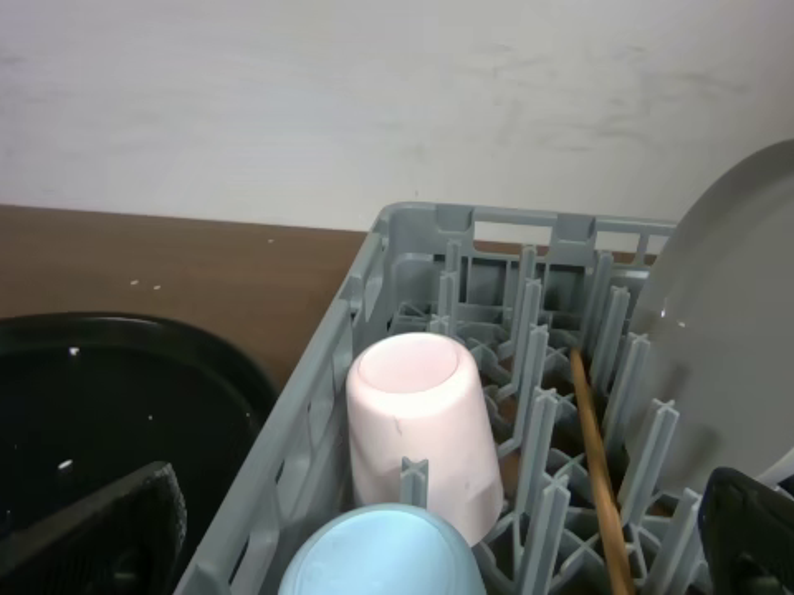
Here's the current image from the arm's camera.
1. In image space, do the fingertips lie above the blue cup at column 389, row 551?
Yes.
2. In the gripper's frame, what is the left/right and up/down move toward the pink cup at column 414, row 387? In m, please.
The alignment correction needed for the pink cup at column 414, row 387 in gripper coordinates is 0.01 metres left and 0.06 metres down.
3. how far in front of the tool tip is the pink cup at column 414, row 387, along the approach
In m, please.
Depth-wise, along the approach, the pink cup at column 414, row 387 lies in front of the fingers by 0.11 metres.
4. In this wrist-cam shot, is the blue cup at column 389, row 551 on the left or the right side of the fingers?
In the photo, the blue cup at column 389, row 551 is found to the left of the gripper.
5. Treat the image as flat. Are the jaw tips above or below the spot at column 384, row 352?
In the image, the jaw tips are below the spot at column 384, row 352.
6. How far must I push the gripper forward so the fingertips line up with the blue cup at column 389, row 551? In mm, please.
In the pointing direction, the distance still to close between the jaws and the blue cup at column 389, row 551 is 38 millimetres.
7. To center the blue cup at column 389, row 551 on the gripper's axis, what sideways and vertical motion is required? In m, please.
Aligning the claw with the blue cup at column 389, row 551 in the gripper's own frame takes 0.01 metres left and 0.06 metres down.
